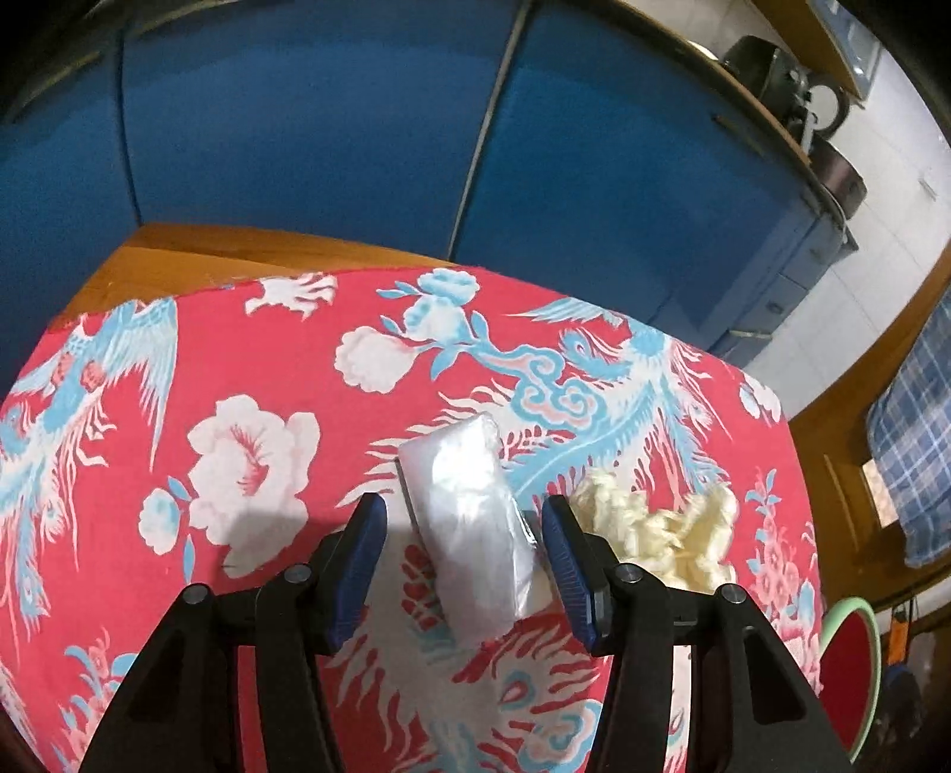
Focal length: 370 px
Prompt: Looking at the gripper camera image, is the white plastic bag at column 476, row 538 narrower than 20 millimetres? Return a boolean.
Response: False

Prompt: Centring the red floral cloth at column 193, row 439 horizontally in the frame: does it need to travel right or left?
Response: Right.

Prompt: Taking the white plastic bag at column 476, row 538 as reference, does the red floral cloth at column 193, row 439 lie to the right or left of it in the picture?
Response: Left.

